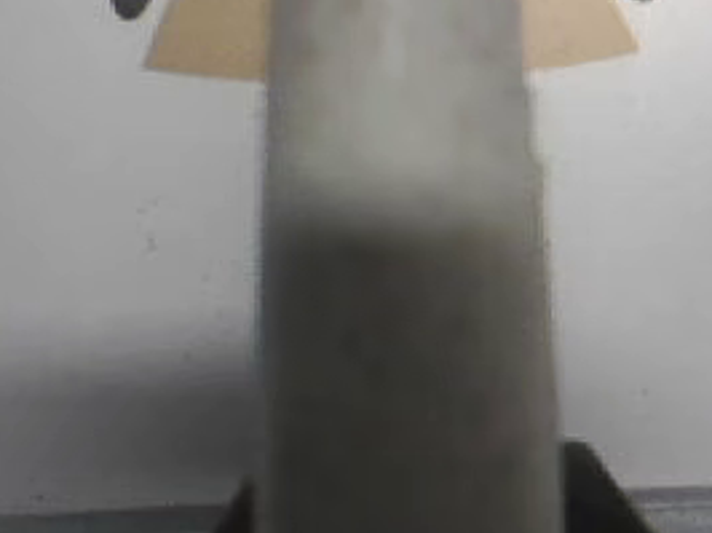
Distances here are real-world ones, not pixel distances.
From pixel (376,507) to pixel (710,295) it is 91 millimeters.
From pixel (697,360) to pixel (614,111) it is 34 millimeters.
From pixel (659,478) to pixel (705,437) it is 8 millimeters.
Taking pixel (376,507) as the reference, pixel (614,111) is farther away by 77 millimeters.
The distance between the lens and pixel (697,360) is 166 millimeters.
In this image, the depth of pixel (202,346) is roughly 171 millimeters.
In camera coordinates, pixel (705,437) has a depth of 167 millimeters.
